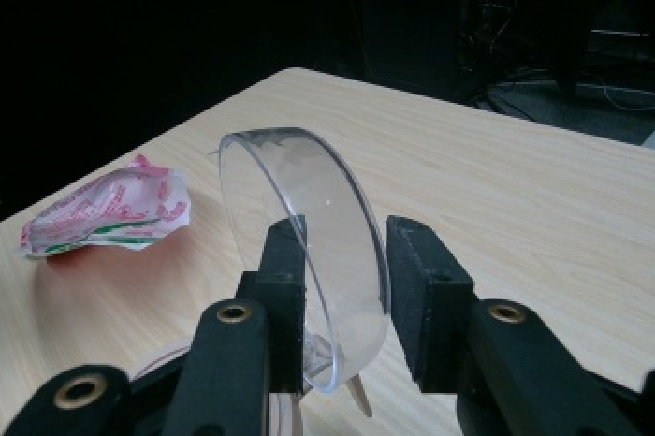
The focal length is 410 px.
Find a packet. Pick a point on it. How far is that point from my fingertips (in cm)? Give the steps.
Where the fingertips would meet: pixel (342, 247), depth ≈ 11.2 cm
Packet: pixel (128, 208), depth ≈ 33.8 cm
Forward = object depth - fingertip depth = 33.8 - 11.2 = 22.6 cm
Right of the fingertips ≈ -16.0 cm
Down from the fingertips ≈ -1.9 cm
Straight-line distance = sqrt(forward^2 + right^2 + down^2) = sqrt(22.6^2 + (-16.0)^2 + (-1.9)^2) = 27.8 cm
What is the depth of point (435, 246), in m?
0.089
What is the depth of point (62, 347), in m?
0.303
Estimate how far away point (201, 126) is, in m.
0.534
